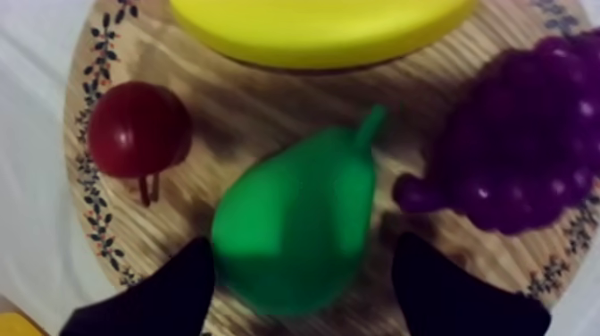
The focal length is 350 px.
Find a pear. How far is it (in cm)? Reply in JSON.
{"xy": [295, 223], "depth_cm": 12.1}
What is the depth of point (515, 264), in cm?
15.7
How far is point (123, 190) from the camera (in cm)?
19.3
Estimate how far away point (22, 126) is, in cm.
21.7
